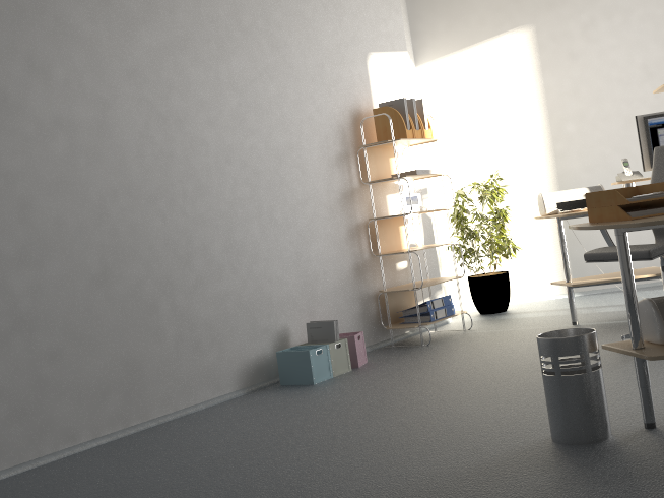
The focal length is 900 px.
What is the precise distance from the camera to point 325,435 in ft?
12.5

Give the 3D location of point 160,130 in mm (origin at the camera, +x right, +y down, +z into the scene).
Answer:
(-919, -636, 4821)

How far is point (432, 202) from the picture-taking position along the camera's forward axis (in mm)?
7320

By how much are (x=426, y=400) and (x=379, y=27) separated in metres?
3.40

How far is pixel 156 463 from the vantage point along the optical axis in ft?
12.3

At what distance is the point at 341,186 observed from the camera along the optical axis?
20.0 feet

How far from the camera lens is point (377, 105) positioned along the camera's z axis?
6533 millimetres

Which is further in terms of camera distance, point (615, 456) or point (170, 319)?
point (170, 319)

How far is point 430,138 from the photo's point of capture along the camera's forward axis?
627 centimetres

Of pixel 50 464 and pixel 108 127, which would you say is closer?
pixel 50 464

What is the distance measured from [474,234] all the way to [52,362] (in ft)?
12.8

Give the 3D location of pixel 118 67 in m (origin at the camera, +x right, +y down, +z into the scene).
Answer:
(-1.11, -0.94, 4.63)

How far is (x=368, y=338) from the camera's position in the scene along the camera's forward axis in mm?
6149

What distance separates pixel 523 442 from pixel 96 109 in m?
2.63

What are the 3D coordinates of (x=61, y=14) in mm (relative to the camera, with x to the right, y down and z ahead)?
(-1325, -1146, 4369)

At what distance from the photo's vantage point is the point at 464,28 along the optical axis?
765 centimetres

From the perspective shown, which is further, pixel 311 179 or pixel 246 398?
pixel 311 179

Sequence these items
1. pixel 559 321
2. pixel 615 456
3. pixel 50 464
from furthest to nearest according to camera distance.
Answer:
1. pixel 559 321
2. pixel 50 464
3. pixel 615 456

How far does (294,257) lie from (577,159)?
122 inches

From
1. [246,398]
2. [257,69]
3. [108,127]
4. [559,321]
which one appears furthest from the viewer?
[559,321]

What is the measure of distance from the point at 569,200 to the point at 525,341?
3.63 feet

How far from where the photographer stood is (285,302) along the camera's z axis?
5.50m

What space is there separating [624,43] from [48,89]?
504cm
